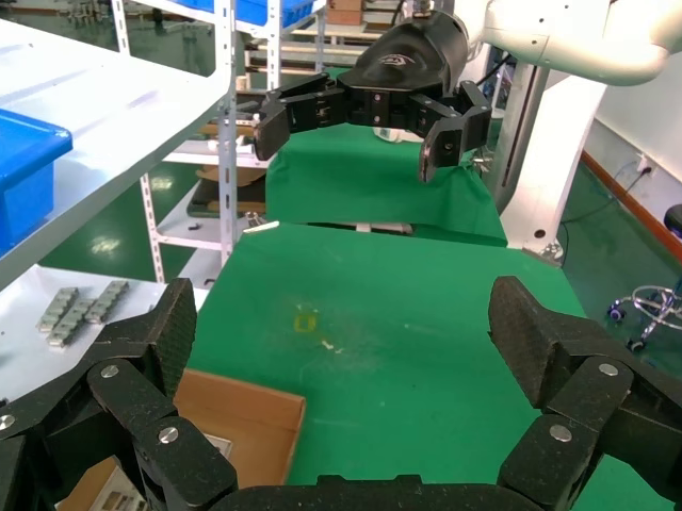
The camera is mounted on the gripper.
[request] Is pixel (643, 129) or is pixel (129, 246) the farther one from the camera?
[reply] Pixel (643, 129)
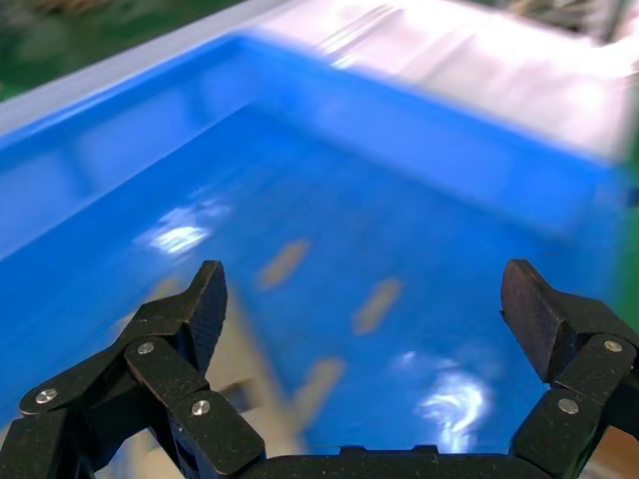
[request] Is pixel (394, 26) or is pixel (382, 197) the farther one from the camera?
[reply] Pixel (394, 26)
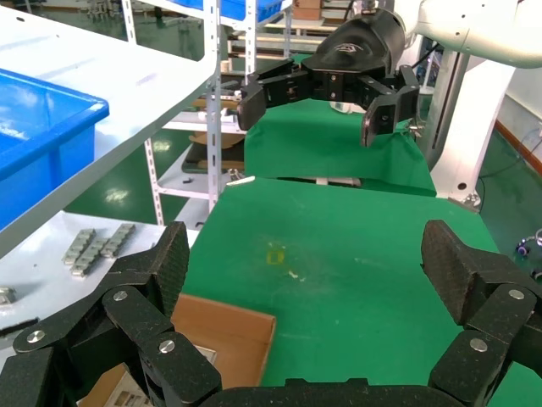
[request] Is pixel (460, 22) or is pixel (32, 390) the farther one from the camera?
[reply] Pixel (460, 22)
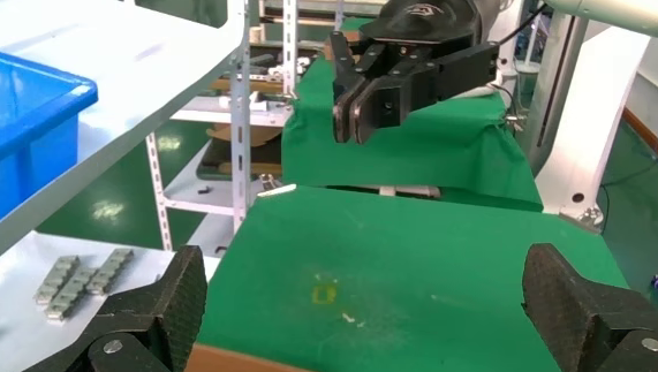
[request] Is pixel (114, 149) or is pixel (509, 184) the farther one from the camera?
[reply] Pixel (509, 184)
